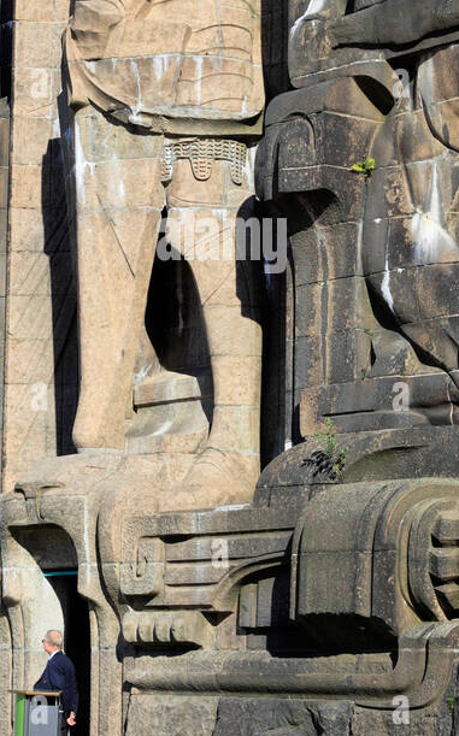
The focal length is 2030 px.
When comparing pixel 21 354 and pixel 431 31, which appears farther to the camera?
pixel 21 354

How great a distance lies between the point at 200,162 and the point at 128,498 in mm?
2861

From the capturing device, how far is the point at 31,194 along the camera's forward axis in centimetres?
1840

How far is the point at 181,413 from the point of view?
16615mm

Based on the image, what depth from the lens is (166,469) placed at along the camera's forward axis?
15.8 meters

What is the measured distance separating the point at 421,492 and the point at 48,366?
5866 millimetres

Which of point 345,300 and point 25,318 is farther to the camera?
point 25,318

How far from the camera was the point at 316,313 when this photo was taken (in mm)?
15240

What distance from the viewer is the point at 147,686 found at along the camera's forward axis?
15.0 meters

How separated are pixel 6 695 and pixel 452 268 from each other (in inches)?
213

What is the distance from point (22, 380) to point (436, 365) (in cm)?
512

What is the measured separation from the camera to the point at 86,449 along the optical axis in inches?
648

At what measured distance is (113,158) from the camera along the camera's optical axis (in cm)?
1645

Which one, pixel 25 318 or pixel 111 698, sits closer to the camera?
pixel 111 698

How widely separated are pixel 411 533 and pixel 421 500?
0.30 metres

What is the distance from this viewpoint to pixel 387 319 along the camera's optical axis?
14.8 metres

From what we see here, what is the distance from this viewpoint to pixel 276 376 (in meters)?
16.2

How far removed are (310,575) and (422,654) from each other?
3.67ft

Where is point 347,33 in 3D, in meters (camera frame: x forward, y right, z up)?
(15.32, 0.90, 2.55)

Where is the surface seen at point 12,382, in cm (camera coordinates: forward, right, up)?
(1812, -194, -13)

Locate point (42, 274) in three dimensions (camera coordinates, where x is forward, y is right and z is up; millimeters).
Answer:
(18256, -1686, 848)
